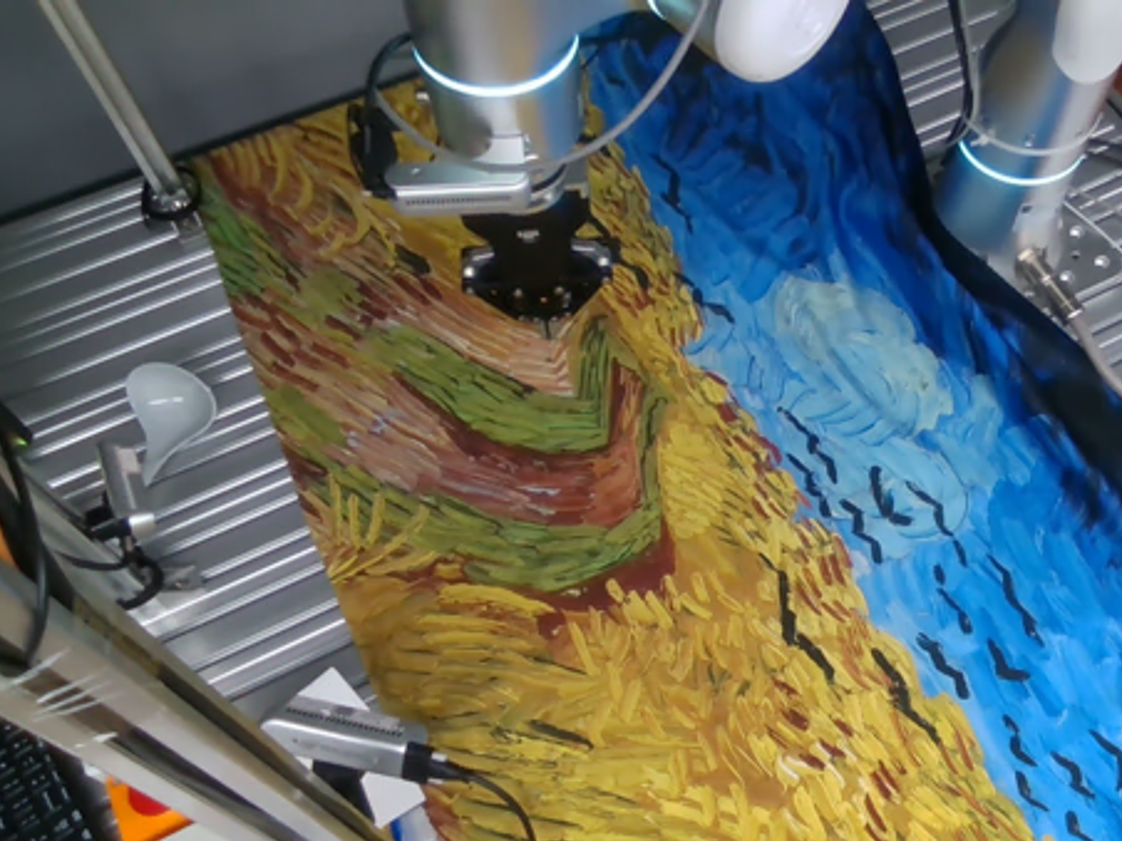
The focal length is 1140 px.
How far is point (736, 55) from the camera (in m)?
0.638
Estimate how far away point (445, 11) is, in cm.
62.8
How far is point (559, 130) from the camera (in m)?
0.731
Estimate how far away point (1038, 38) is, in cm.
94.4
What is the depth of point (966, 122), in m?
1.080
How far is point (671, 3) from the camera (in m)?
0.648
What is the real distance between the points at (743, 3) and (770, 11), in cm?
1.5
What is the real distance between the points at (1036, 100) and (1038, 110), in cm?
1.1
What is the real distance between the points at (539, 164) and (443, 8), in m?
0.134
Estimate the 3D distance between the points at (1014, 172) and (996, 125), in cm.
5.4
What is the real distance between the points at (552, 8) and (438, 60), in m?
0.075
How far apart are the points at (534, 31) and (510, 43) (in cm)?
1.6
